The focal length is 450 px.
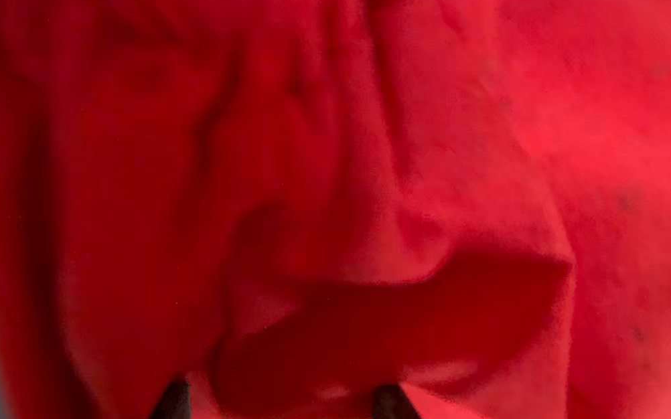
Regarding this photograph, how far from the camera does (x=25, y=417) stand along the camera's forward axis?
0.275 feet

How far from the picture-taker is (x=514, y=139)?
0.283ft

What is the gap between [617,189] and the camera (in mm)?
96

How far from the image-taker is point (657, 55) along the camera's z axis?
0.089 metres

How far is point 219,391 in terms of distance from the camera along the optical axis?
90 millimetres

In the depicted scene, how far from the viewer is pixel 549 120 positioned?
88mm

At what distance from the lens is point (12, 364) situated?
81mm

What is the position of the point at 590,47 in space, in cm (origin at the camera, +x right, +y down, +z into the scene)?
(4.5, -2.7, 8.4)

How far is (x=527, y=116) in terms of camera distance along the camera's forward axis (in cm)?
8.6

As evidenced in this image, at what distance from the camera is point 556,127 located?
0.089m
